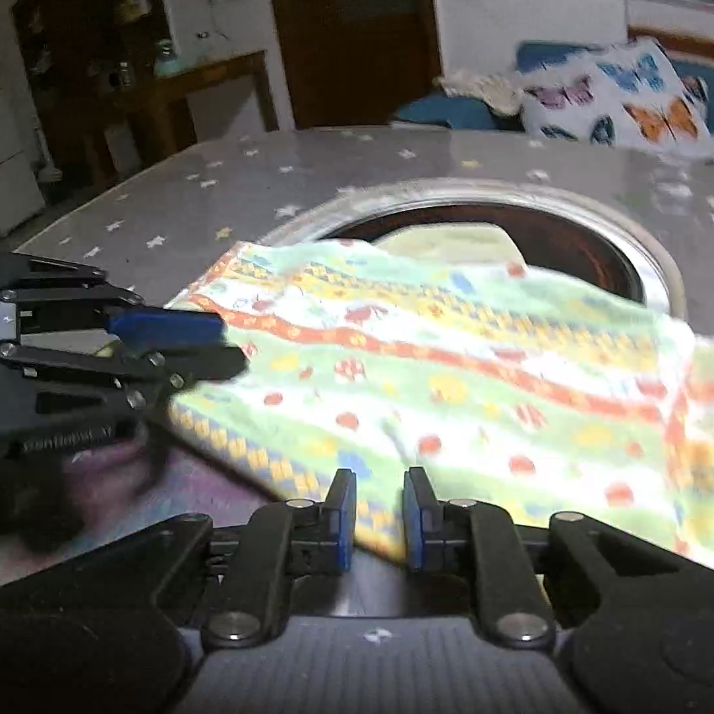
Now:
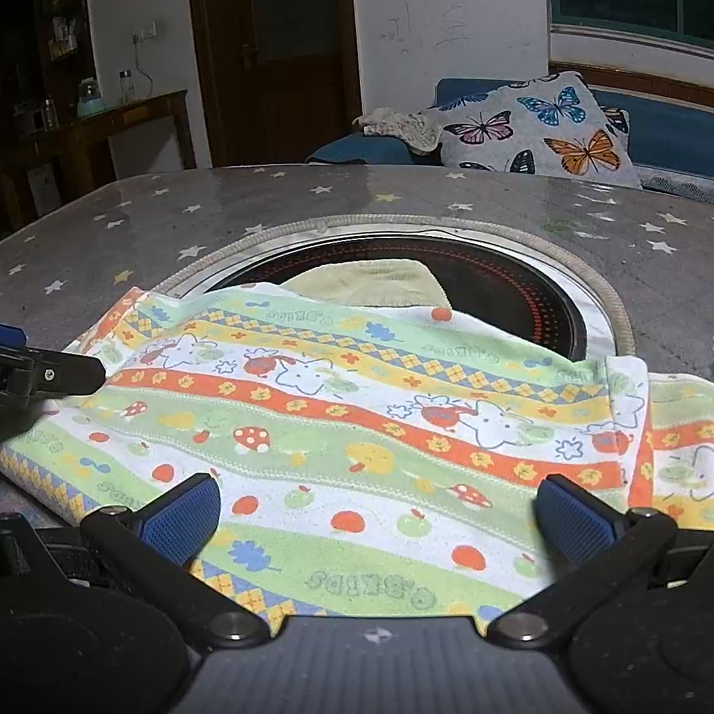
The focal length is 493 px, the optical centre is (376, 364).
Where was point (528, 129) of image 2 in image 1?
[607, 95]
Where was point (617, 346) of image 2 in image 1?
[671, 310]
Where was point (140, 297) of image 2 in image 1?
[242, 248]
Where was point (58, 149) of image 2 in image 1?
[138, 108]
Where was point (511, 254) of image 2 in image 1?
[583, 221]
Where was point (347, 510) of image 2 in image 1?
[432, 429]
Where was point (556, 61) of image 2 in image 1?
[634, 27]
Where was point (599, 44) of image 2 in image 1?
[677, 11]
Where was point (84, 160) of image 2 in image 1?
[163, 118]
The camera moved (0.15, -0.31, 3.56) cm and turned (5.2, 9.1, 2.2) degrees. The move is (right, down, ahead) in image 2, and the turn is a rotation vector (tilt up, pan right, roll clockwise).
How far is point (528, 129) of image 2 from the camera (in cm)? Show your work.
Same point in image 1: (607, 95)
Lens distortion: too large to triangulate
Depth ≈ 132.8 cm
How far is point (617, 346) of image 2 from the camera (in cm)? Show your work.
Same point in image 1: (671, 310)
Lens distortion: too large to triangulate
Depth ≈ 23.3 cm
